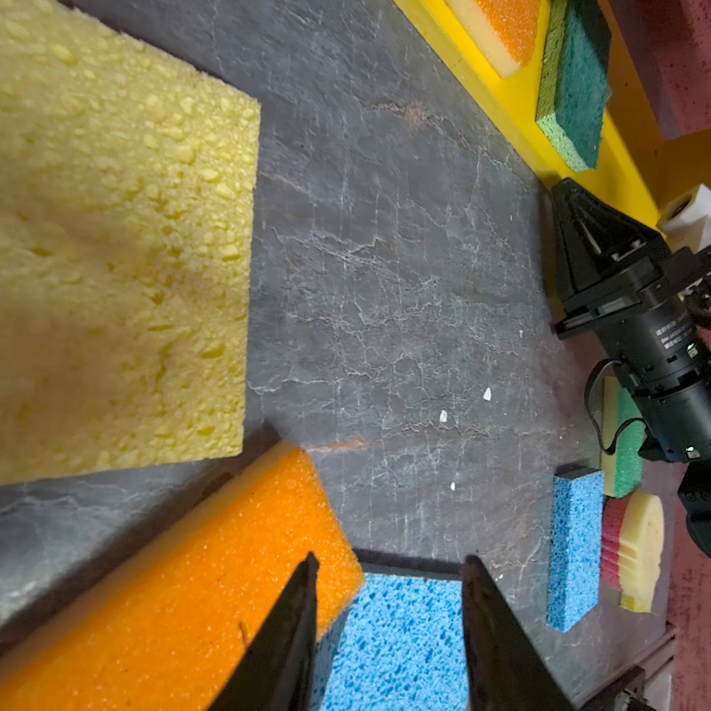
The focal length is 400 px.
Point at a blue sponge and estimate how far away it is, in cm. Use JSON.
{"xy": [580, 485], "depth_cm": 35.5}
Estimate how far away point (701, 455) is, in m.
0.268
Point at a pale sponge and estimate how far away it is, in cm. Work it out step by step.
Location: (93, 350)
Endpoints: (83, 472), (111, 30)
Apparent size = √((111 − 83)² + (472 − 30)²) = 443 px
Actual size ≈ 11.8 cm
Distance from the camera = focal length × actual size ÷ apparent size = 400 × 11.8 ÷ 443 = 10.7 cm
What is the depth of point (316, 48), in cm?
18.0
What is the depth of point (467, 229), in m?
0.259
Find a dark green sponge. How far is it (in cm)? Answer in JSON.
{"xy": [576, 56], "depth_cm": 29.0}
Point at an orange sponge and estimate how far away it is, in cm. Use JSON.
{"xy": [145, 644], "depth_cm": 12.2}
